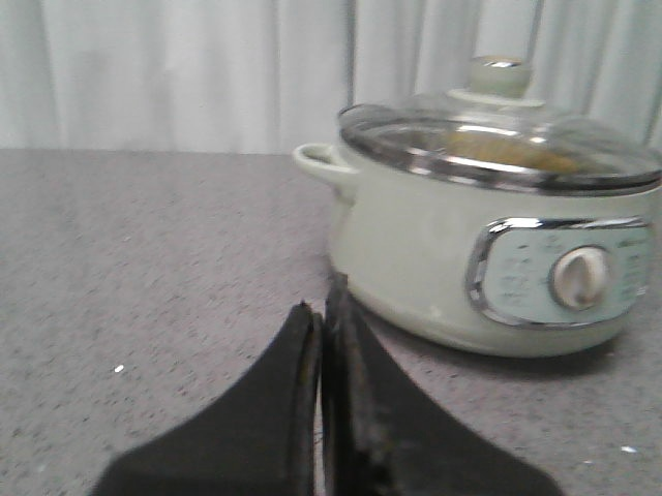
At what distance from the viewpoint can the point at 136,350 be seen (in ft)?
1.139

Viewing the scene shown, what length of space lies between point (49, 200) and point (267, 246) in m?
0.269

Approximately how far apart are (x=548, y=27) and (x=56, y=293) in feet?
2.539

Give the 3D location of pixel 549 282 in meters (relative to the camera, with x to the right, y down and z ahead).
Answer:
(0.130, 0.034, 0.305)

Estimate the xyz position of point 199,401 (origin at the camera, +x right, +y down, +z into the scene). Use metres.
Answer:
(-0.080, 0.106, 0.307)

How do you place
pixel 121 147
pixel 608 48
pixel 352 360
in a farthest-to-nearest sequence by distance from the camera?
pixel 608 48, pixel 121 147, pixel 352 360

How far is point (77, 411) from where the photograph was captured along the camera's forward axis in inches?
11.62

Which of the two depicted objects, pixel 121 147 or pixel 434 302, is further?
pixel 121 147

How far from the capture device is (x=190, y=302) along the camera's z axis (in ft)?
1.330

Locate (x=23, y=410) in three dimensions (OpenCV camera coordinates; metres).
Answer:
(-0.177, 0.107, 0.293)

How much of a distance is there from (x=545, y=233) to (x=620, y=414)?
12.7cm

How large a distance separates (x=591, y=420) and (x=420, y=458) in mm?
305

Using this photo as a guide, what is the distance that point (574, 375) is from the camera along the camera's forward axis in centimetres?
34.9

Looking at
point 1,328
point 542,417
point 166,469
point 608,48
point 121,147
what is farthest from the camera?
point 608,48

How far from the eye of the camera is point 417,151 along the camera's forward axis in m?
0.316

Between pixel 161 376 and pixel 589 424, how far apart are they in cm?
26.5

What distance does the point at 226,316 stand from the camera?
389mm

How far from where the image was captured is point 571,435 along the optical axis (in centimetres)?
29.9

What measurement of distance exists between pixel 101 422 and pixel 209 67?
0.579 metres

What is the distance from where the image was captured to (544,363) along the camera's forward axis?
0.360m

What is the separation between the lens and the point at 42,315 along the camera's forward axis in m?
0.378

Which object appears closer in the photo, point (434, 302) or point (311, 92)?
point (434, 302)

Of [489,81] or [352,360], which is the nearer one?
[352,360]
